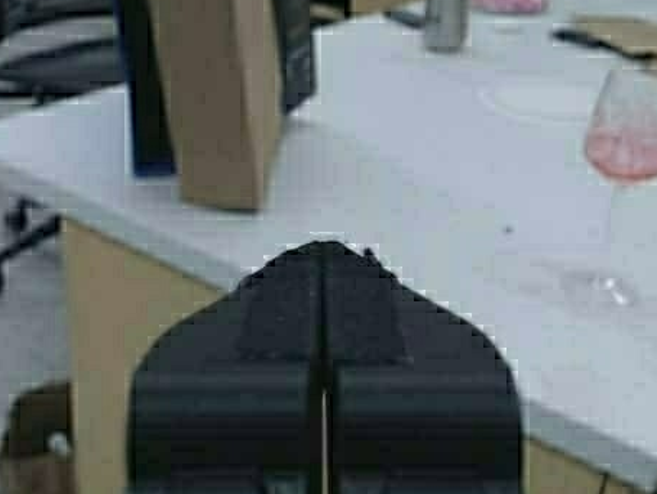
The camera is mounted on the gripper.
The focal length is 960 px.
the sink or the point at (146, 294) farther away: Not visible.
steel cup pixel: (444, 18)
